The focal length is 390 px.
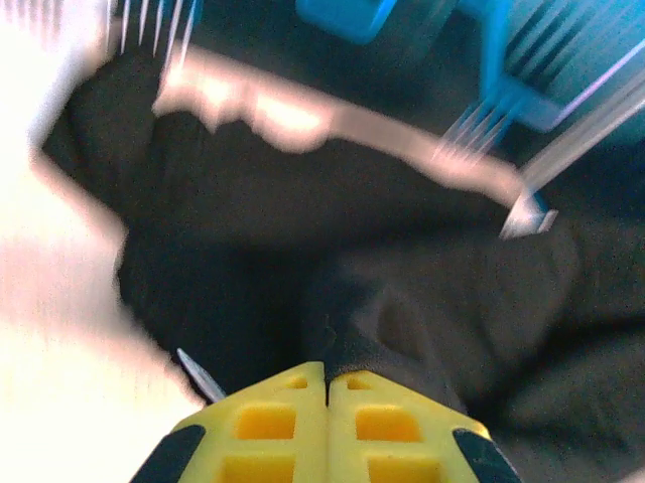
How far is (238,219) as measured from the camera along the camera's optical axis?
0.400 meters

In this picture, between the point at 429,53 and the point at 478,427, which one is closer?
the point at 478,427

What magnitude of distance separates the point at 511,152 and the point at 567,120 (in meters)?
0.120

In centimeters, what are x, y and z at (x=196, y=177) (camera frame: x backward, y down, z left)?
(-41.2, -6.7, 13.3)

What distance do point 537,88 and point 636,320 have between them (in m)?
0.566

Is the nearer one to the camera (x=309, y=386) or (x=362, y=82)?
(x=309, y=386)

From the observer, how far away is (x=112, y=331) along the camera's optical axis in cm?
29.7

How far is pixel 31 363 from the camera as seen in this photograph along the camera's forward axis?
260 mm

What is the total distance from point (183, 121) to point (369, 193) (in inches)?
9.91

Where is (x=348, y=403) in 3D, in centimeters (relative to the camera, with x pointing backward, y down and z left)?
(-7.1, 3.0, -0.5)

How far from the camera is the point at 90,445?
0.250 m

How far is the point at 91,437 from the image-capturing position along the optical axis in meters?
0.253

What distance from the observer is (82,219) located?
1.106ft

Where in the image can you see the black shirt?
(403, 302)

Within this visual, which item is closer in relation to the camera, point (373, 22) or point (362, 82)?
point (373, 22)

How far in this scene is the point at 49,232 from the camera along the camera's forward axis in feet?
1.039

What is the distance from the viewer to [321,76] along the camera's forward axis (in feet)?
1.988

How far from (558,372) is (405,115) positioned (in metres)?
0.535
